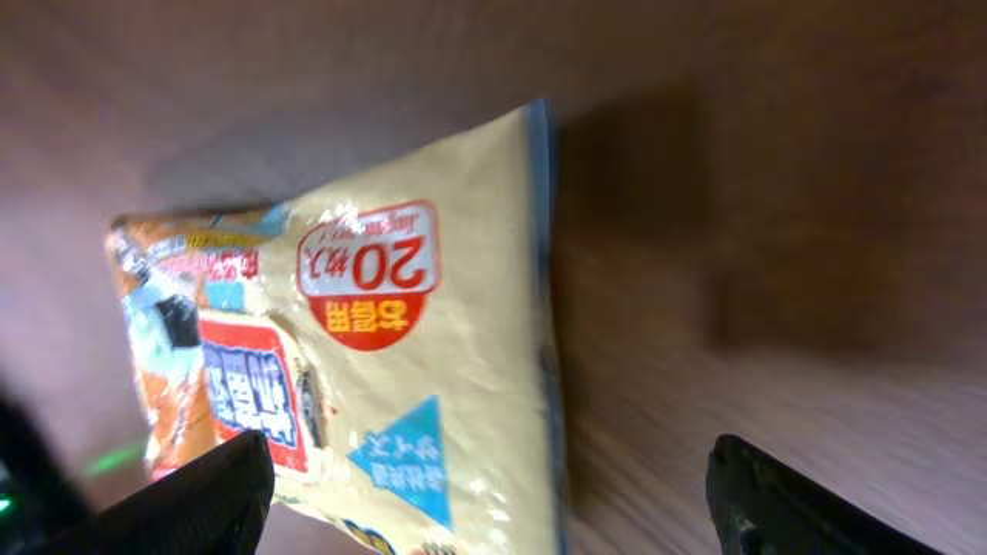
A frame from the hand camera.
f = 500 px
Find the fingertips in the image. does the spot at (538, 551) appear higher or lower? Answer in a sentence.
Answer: In the image, the spot at (538, 551) appears lower than the fingertips.
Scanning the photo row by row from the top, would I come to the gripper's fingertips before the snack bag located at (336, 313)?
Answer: No.
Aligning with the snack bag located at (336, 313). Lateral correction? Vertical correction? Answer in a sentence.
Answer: The end effector points straight at the snack bag after shifting 3.8 cm to the left and 1.1 cm up.
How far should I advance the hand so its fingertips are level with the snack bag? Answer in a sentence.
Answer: Looking down the gripper's axis, the fingertips are behind the snack bag by 3.6 cm.
